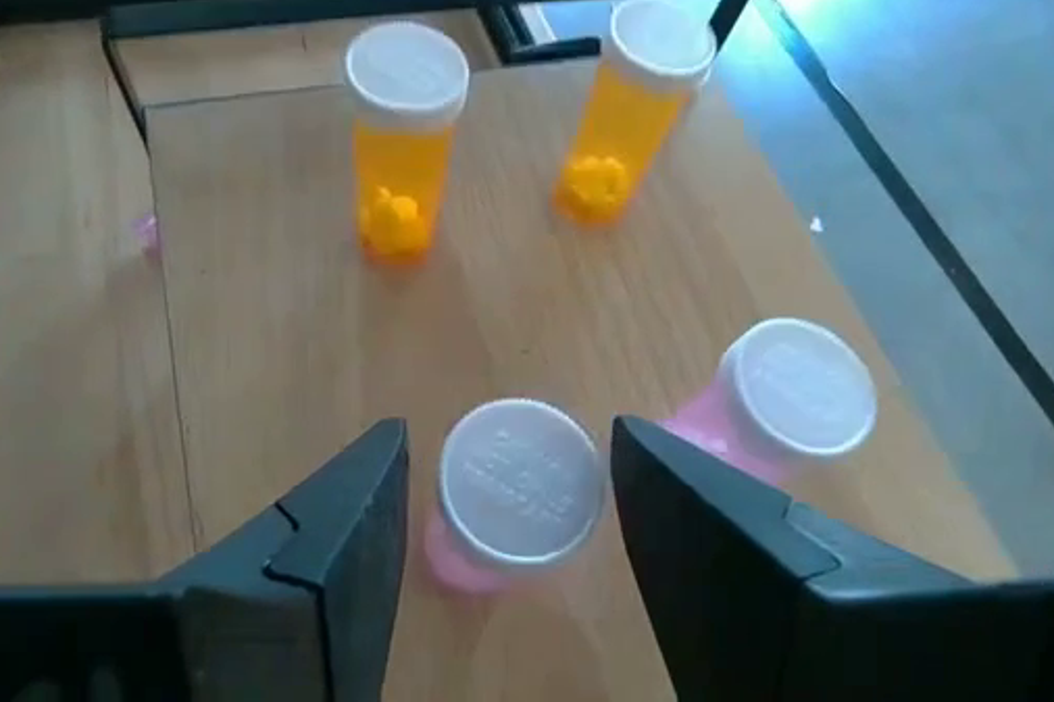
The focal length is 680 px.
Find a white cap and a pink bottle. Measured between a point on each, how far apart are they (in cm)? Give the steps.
White cap: at (519, 463), depth: about 10.4 cm
Pink bottle: at (784, 411), depth: about 11.7 cm
Difference across the image: about 4.8 cm
Depth difference = 11.7 - 10.4 = 1.3 cm
Straight-line distance = sqrt(difference across the image^2 + depth difference^2) = sqrt(4.8^2 + 1.3^2) = 5.0 cm
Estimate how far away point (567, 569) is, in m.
0.16
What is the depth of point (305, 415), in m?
0.17
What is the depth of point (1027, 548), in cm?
127.4
